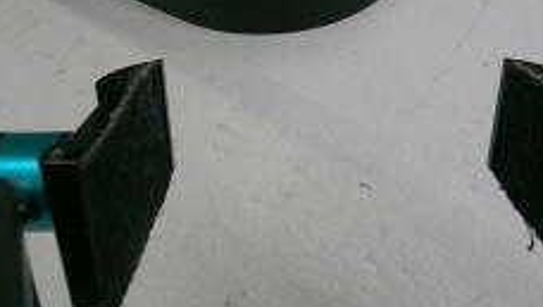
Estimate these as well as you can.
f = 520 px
Can you tell how far pixel (x=317, y=279) is from the camera?
A: 8.1 cm
B: 16.5 cm
C: 33.5 cm
D: 68.2 cm
B

Can you tell how far pixel (x=348, y=39) is from the camera?
A: 8.5 cm
B: 24.0 cm
C: 14.3 cm
D: 40.2 cm
B

Can you tell how far pixel (x=477, y=301) is from the camera?
A: 31.7 cm
B: 15.6 cm
C: 7.7 cm
B

Can you tell how far pixel (x=284, y=94) is from the camera?
A: 2.1 cm
B: 4.6 cm
C: 21.9 cm
D: 10.0 cm
C

